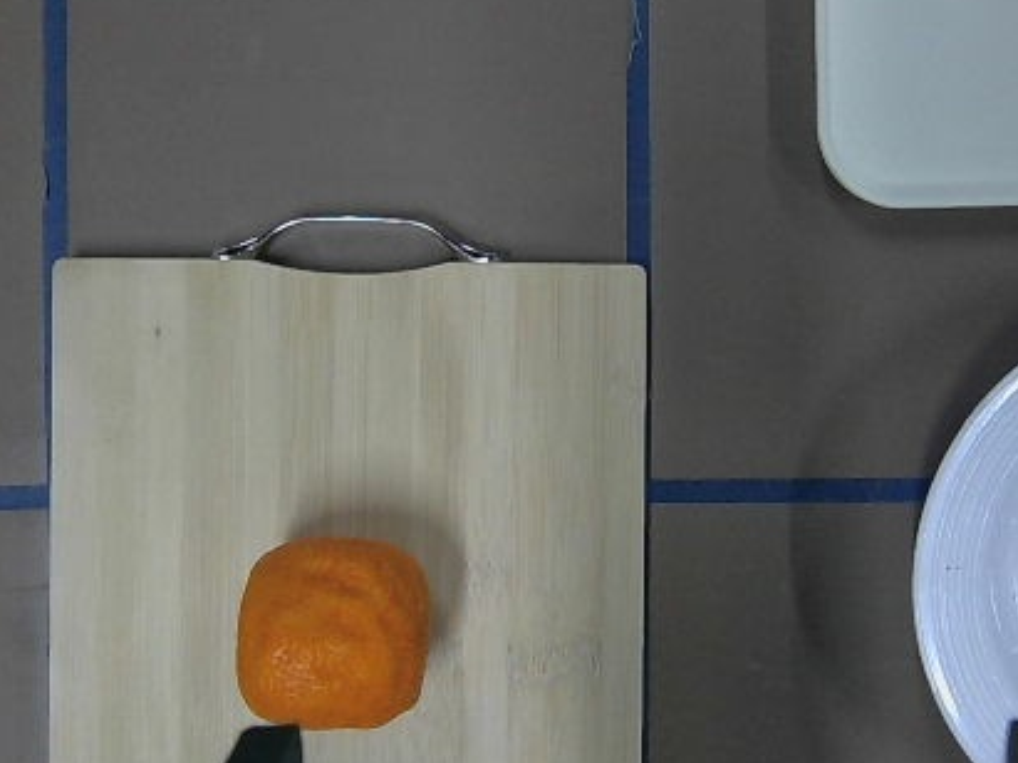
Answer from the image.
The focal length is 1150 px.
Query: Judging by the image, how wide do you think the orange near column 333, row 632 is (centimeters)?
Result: That'd be about 7.0 centimeters.
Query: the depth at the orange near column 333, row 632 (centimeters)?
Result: 40.3 centimeters.
